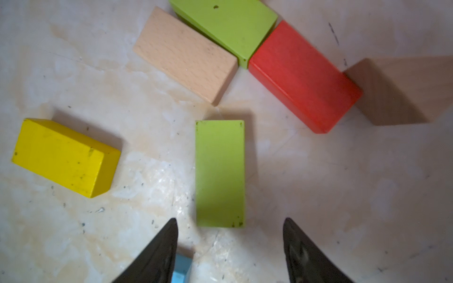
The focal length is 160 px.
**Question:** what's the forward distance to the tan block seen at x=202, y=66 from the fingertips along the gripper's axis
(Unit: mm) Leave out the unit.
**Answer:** 42

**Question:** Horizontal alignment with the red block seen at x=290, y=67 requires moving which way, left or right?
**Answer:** right

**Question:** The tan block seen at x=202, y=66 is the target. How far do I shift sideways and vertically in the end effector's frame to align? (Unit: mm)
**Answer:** 16 left; 82 up

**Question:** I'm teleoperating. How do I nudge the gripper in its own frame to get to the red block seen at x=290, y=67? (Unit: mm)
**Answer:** 36 right; 82 up; 37 forward

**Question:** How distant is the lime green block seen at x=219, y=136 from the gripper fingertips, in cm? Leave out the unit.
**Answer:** 5.3

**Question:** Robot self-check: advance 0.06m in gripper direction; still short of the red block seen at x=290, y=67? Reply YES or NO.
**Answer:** NO.

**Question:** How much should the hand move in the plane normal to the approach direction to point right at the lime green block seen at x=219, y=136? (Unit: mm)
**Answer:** 5 left; 47 up

